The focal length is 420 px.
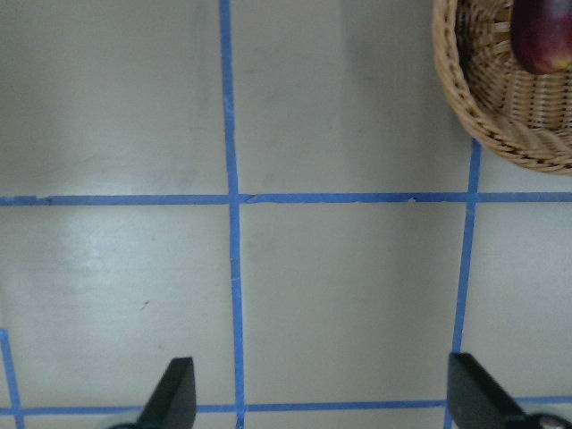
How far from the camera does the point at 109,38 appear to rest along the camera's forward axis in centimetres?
36.7

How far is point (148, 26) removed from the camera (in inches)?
14.40

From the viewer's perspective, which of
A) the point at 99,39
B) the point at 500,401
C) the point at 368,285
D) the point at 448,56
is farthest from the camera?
the point at 368,285

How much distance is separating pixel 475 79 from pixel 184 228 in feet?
1.009

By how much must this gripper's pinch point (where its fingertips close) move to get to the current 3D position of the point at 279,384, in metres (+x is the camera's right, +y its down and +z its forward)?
(-0.021, 0.130, 0.298)

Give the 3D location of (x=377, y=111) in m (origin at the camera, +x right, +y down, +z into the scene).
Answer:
(0.084, -0.097, 0.390)

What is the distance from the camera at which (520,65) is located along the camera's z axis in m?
0.361

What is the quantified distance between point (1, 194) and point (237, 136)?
0.234 m

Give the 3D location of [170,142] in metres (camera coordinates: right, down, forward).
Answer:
(-0.110, -0.068, 0.391)

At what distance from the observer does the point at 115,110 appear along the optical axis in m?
0.382

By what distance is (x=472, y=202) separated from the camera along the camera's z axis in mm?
416

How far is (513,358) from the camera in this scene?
462mm

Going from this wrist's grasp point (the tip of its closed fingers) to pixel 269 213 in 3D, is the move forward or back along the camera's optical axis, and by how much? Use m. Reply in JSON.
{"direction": "forward", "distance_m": 0.250}

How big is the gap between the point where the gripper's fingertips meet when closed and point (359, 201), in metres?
0.267

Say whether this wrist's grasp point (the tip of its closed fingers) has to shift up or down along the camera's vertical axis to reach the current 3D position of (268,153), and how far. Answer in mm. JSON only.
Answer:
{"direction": "up", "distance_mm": 116}

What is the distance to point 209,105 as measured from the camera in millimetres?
384

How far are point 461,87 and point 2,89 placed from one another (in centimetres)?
39.7

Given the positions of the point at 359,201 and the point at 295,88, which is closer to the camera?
the point at 295,88

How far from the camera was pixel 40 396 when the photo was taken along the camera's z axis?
0.452 metres

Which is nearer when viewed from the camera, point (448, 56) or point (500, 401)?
point (500, 401)

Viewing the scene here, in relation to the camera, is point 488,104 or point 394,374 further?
point 394,374

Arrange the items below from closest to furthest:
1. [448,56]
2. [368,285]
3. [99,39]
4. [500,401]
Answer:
[500,401]
[448,56]
[99,39]
[368,285]

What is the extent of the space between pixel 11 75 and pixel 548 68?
0.461 meters

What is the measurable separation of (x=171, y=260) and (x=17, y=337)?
0.186 m

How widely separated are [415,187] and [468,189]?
0.054 m

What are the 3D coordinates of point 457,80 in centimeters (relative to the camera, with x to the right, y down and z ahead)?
(13.1, -10.3, 32.1)

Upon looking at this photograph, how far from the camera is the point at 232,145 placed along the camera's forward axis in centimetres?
39.3
